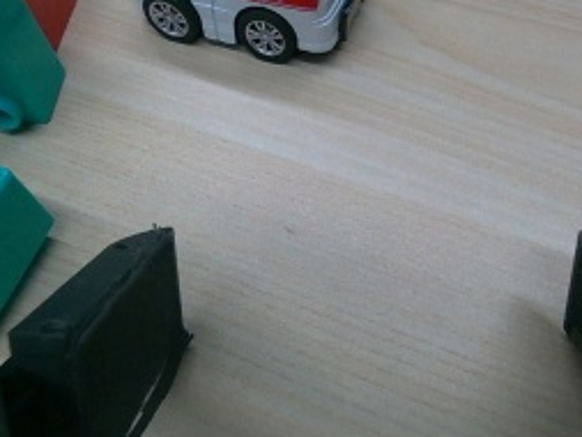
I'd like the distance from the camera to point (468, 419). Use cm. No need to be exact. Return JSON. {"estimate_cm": 9}
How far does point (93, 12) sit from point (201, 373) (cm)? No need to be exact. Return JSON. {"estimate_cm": 12}
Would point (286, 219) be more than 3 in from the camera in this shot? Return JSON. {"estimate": true}
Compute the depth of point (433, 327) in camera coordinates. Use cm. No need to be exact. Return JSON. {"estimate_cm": 10}
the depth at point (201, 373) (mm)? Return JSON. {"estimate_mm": 100}
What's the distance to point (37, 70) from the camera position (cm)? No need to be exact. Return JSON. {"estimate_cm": 13}
